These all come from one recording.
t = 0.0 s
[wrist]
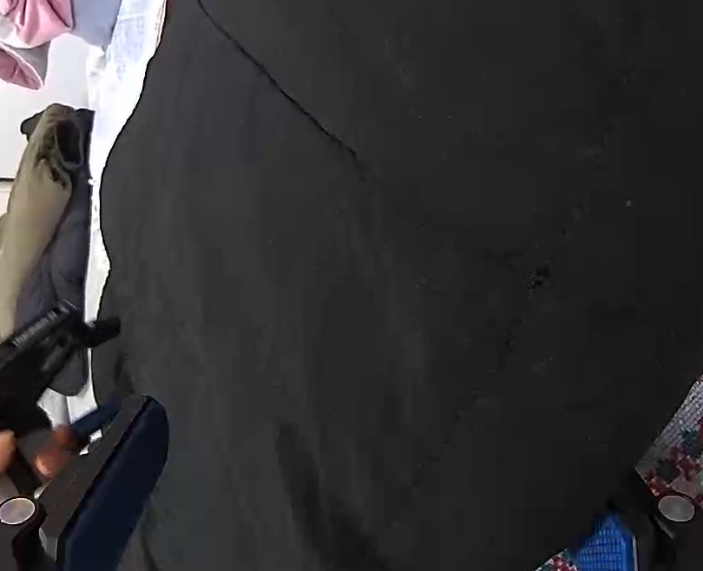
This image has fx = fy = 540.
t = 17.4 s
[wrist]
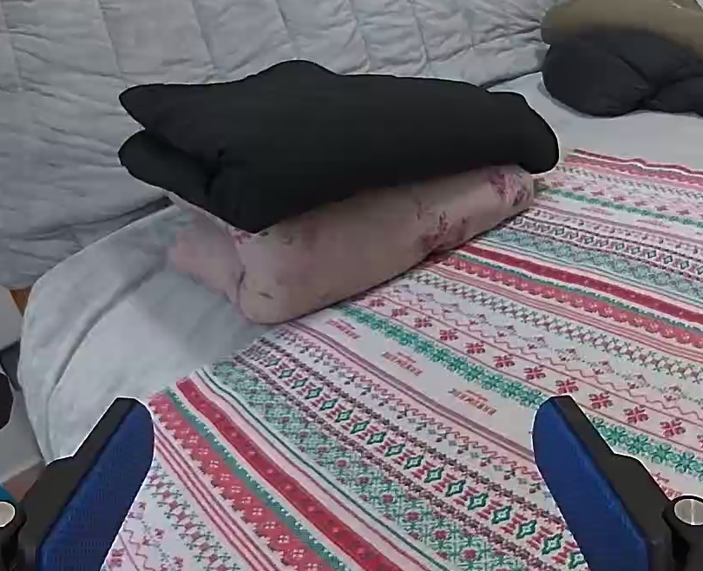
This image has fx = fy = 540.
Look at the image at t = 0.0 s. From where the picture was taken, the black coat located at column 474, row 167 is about 5 inches away.
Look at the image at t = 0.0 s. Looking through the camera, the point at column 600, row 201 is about 4 inches away.
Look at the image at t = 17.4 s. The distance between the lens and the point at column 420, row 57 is 36 inches.
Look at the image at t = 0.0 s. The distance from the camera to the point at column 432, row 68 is 5 inches.
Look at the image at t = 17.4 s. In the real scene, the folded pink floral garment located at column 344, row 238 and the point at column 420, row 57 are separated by 24 inches, point to point.
